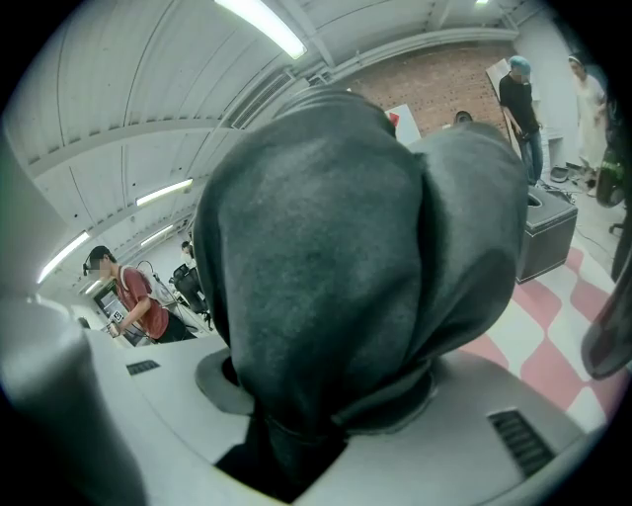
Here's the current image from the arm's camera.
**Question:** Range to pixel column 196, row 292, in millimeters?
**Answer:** Approximately 2112 mm

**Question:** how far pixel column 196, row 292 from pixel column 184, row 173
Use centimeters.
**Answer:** Approximately 276.1 cm

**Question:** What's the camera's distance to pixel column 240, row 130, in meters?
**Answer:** Approximately 2.167 m

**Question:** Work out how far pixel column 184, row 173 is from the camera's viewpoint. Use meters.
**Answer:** Approximately 2.593 m

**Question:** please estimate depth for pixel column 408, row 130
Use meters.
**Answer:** Approximately 1.495 m

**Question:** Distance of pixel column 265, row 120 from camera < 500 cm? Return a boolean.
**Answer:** True

